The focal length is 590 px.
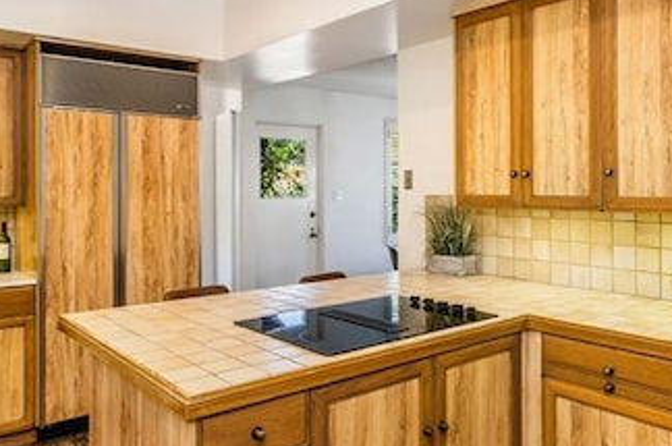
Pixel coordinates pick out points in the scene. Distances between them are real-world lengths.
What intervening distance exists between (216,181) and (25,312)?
163 cm

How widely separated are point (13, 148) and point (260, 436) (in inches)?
117

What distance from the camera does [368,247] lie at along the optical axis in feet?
24.4

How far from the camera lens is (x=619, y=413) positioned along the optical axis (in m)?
1.97

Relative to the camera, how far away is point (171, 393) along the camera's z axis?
1471mm

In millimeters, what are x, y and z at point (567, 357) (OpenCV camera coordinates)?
(845, 485, 2123)

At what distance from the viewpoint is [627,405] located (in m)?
1.94

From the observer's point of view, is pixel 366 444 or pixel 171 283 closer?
pixel 366 444

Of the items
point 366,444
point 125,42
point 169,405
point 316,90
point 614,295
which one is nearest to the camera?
point 169,405

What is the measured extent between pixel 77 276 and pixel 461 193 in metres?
2.31

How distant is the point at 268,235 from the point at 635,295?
182 inches

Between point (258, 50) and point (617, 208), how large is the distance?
2389 millimetres

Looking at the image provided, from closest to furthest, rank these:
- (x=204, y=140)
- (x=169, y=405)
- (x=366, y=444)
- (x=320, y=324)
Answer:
(x=169, y=405) < (x=366, y=444) < (x=320, y=324) < (x=204, y=140)

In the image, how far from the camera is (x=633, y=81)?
2233 mm

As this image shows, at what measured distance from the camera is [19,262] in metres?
3.93

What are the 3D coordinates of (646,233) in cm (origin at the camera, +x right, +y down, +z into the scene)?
(135, 4, 248)

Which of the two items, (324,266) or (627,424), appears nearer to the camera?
(627,424)

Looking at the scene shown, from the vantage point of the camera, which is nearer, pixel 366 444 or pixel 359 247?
pixel 366 444

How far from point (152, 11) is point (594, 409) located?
3.37 m

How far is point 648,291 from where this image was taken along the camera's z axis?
2461mm

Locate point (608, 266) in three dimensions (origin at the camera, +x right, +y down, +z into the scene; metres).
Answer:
(1.24, 0.19, 2.61)

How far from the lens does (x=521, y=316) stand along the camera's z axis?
2.22 m

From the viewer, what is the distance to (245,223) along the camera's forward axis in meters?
6.45
